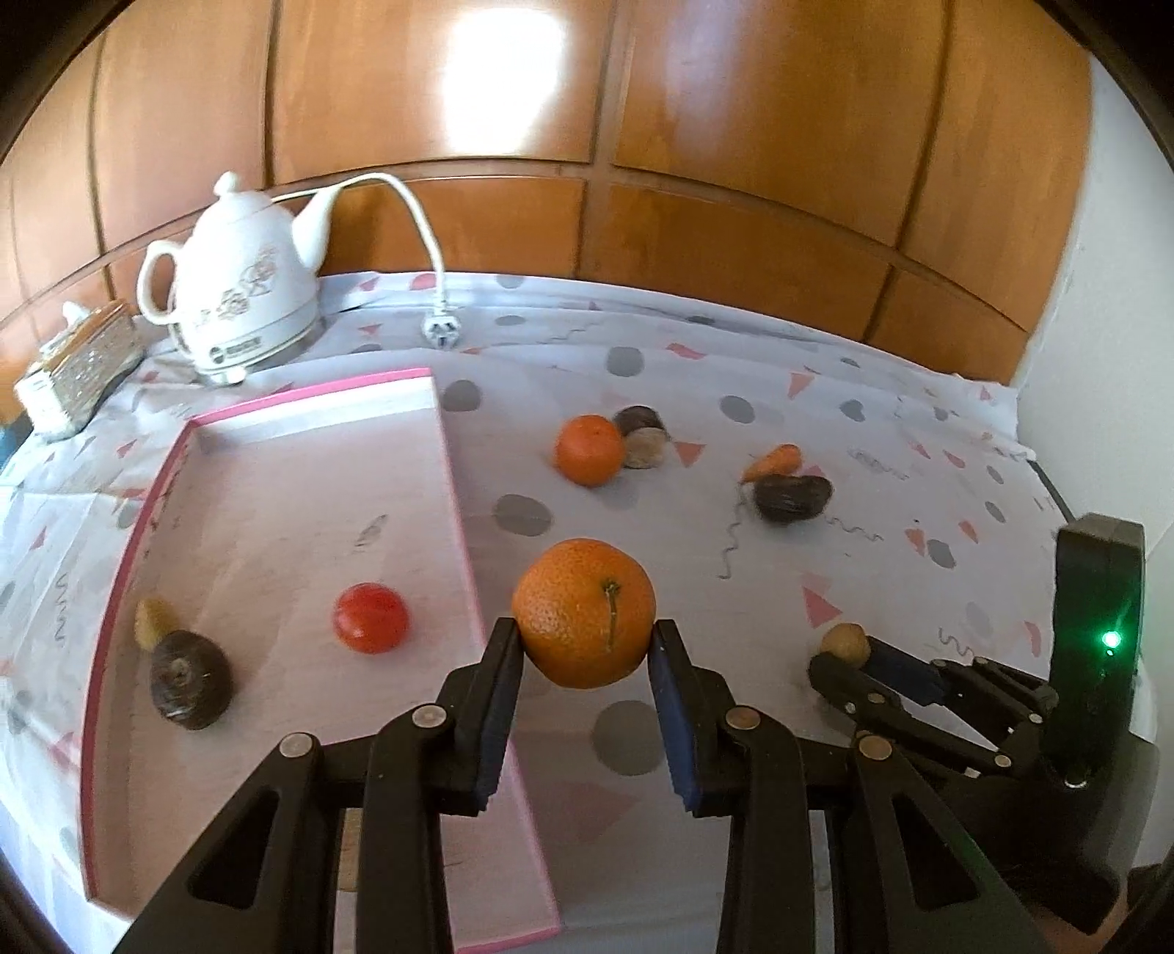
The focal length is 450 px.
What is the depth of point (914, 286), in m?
0.42
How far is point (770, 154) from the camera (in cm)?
33.5
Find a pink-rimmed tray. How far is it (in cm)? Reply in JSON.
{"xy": [279, 501], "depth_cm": 21.2}
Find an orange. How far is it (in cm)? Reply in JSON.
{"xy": [585, 604], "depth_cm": 10.6}
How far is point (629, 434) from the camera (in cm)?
25.4
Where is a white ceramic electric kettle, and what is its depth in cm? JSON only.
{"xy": [250, 260], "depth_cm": 25.5}
